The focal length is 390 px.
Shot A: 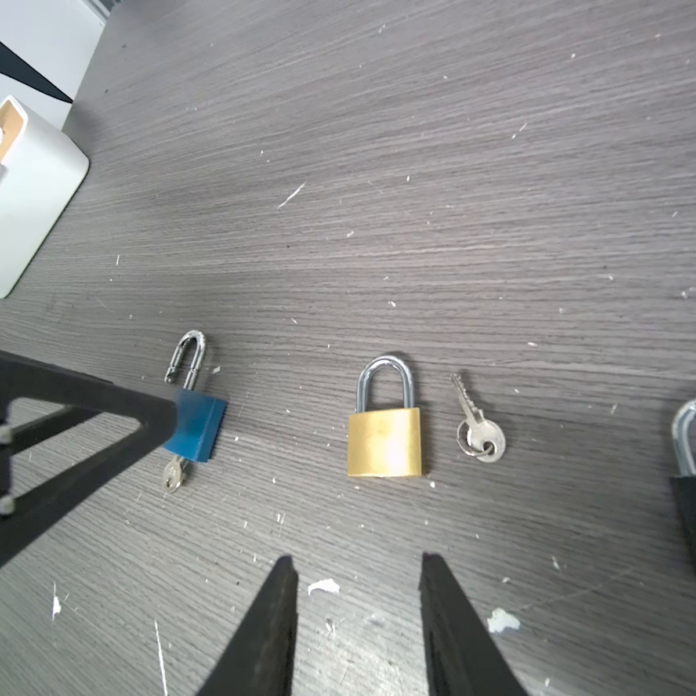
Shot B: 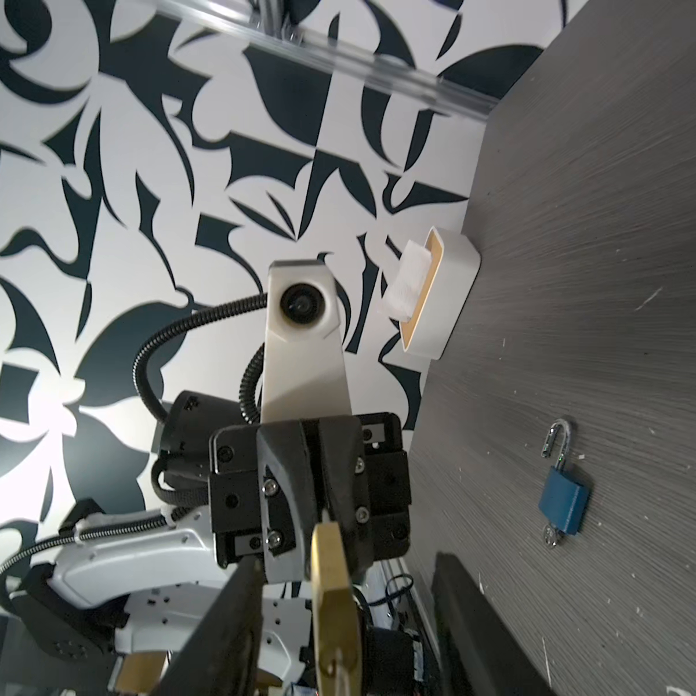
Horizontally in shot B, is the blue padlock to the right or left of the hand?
Right
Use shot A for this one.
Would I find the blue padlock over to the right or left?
Left
